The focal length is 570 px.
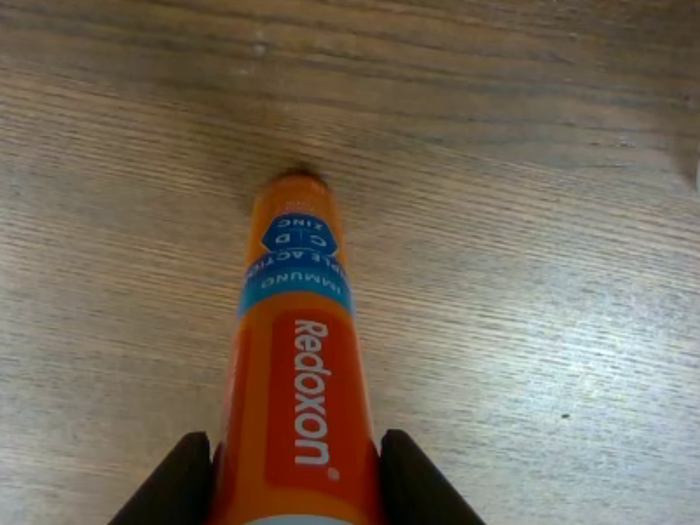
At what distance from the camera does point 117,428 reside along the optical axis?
8.84 inches

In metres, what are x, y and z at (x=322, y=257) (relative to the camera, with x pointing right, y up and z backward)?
(-0.007, 0.001, -0.136)

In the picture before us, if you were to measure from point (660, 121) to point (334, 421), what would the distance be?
0.15m

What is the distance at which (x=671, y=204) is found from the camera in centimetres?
19.1

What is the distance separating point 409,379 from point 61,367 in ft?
0.44

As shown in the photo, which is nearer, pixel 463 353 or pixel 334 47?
pixel 334 47

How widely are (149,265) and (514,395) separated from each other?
0.15m

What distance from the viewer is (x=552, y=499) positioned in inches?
10.15

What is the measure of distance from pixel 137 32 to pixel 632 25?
138 millimetres

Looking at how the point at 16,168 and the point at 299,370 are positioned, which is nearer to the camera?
the point at 299,370

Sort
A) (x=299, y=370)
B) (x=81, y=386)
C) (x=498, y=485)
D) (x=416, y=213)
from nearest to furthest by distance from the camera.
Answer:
1. (x=299, y=370)
2. (x=416, y=213)
3. (x=81, y=386)
4. (x=498, y=485)

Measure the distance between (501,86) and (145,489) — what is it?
14.5cm

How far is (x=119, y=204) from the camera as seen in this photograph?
0.585 ft

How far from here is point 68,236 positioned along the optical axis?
0.598ft

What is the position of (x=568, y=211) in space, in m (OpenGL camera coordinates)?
(0.070, 0.016, -0.190)

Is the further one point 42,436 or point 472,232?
point 42,436

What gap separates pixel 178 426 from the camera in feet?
0.74

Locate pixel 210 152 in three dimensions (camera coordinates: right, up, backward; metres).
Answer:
(-0.043, 0.034, -0.172)

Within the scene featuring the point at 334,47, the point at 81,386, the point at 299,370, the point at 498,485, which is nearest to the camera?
the point at 299,370

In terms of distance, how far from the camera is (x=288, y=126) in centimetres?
17.0

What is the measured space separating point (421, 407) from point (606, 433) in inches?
3.07

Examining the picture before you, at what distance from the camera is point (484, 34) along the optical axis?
0.530 feet

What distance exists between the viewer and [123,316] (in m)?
0.20
